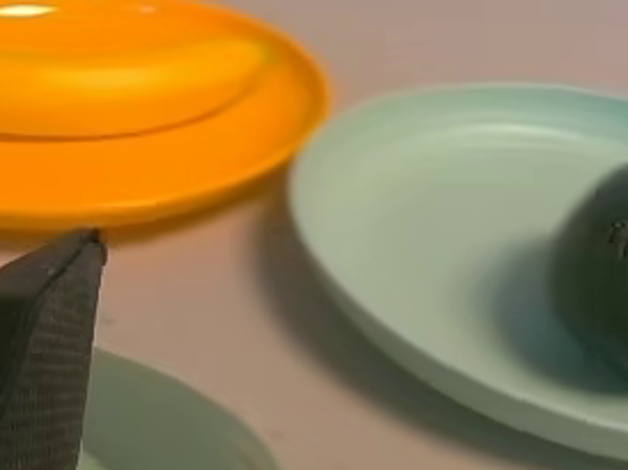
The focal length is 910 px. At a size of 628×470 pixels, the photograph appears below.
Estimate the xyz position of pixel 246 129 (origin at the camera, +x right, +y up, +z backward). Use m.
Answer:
(-0.025, 0.038, -0.325)

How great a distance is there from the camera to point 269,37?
14.08 inches

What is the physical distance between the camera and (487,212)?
0.954 feet

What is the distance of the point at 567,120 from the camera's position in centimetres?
33.2

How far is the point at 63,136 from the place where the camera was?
314 mm

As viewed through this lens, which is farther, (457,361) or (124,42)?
(124,42)

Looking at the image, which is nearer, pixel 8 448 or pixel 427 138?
pixel 8 448

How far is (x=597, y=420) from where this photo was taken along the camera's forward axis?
193 millimetres

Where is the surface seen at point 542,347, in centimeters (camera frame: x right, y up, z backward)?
(6.0, -2.9, -23.9)

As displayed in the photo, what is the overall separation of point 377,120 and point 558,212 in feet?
0.219

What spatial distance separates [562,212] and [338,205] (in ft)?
0.252

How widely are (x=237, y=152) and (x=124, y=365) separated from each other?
0.103 meters

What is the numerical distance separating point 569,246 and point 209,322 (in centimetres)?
10.1

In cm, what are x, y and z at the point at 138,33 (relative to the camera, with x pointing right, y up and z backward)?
(-7.5, 8.7, -38.1)

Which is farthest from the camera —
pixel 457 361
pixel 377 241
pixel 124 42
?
pixel 124 42

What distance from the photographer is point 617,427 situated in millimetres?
192

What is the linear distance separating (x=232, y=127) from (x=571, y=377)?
0.156m

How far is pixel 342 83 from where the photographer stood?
0.371m

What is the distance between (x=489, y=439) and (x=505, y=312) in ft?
0.121

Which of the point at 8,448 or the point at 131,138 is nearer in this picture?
the point at 8,448

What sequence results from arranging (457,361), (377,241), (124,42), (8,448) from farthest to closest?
(124,42) → (377,241) → (457,361) → (8,448)

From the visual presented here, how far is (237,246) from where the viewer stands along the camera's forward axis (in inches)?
11.27

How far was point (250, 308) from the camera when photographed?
263mm
